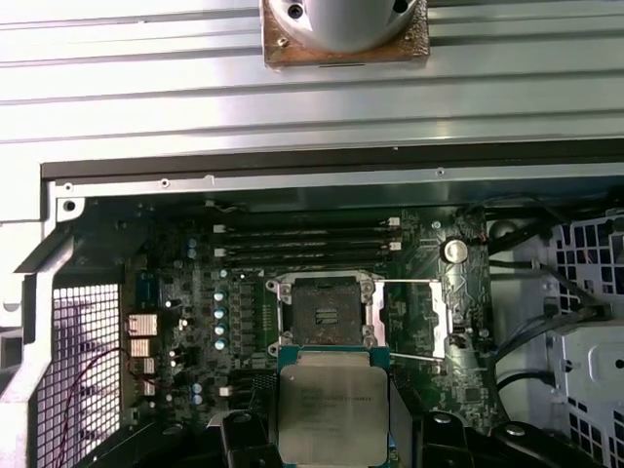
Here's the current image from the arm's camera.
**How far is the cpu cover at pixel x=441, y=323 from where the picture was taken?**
288 millimeters

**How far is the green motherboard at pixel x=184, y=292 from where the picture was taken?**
337 millimeters

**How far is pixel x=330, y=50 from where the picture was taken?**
358 millimeters

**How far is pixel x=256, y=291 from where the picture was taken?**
336 millimeters

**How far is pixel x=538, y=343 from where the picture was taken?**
344 millimeters

